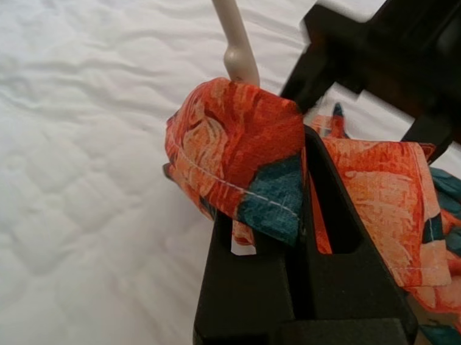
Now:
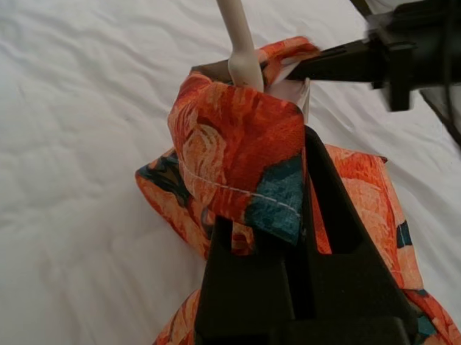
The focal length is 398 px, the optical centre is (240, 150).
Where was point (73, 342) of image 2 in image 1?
[157, 339]
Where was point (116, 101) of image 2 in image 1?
[130, 116]
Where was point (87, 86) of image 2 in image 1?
[100, 111]
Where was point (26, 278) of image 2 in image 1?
[100, 295]
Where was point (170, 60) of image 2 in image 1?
[169, 62]
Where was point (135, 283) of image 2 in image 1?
[196, 273]
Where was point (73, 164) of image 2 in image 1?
[110, 184]
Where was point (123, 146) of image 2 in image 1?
[148, 154]
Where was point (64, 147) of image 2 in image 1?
[97, 172]
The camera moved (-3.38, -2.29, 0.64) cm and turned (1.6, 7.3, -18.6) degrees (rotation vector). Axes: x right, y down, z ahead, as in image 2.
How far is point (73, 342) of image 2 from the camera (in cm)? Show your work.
Match in image 1: (157, 339)
Lens distortion: small
Without the rotation = (157, 339) rotated by (-1.6, -7.3, 18.6) degrees = (39, 315)
Disparity in x = 39 - 73 = -34 px
Pixels from centre = 39 - 240 = -201 px
Depth = (focal length * move right - pixels from centre * move ahead) / disparity = (398 * (-3.38) - (-201) * 0.64) / (-34) = (-1345.24 - (-128.64)) / (-34) = -1216.6 / (-34) = 35.8 cm
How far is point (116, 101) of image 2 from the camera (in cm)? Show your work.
Match in image 1: (130, 116)
Lens distortion: small
Without the rotation = (130, 116) rotated by (-1.6, -7.3, 18.6) degrees = (90, 83)
Disparity in x = 90 - 116 = -26 px
Pixels from centre = 90 - 240 = -150 px
Depth = (focal length * move right - pixels from centre * move ahead) / disparity = (398 * (-3.38) - (-150) * 0.64) / (-26) = (-1345.24 - (-96)) / (-26) = -1249.24 / (-26) = 48.0 cm
